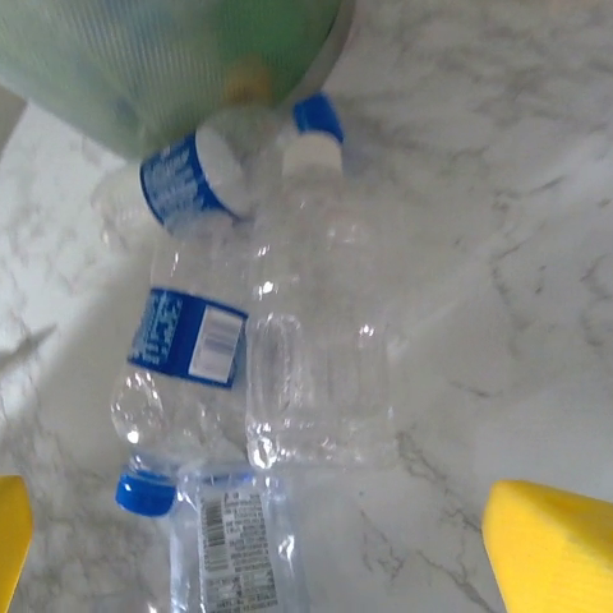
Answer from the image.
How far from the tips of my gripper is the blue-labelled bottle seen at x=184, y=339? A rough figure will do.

Looks like 154 millimetres.

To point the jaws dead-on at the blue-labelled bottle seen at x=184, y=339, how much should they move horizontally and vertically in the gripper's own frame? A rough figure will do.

Move the gripper 35 millimetres left and 42 millimetres down.

